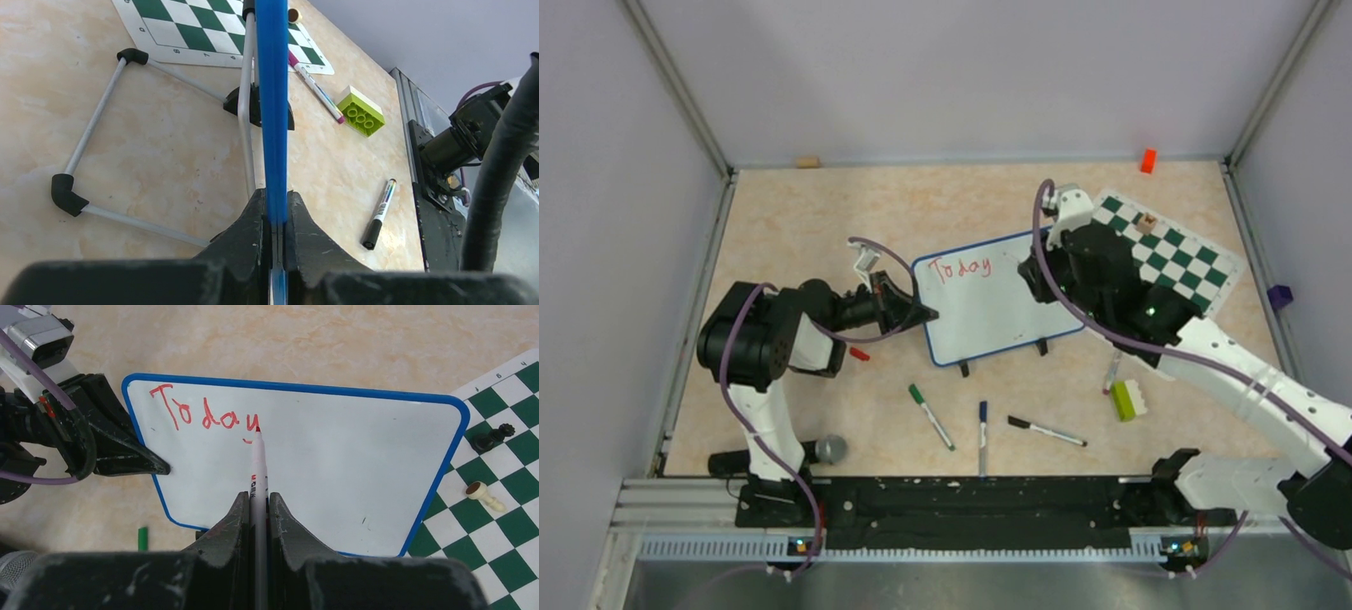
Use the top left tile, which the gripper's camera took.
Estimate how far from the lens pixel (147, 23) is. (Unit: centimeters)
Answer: 33.1
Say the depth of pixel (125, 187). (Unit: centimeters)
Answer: 22.3
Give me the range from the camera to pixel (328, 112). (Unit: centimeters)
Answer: 45.8
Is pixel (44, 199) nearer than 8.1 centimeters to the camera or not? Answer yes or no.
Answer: No.
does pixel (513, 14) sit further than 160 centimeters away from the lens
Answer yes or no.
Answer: No.
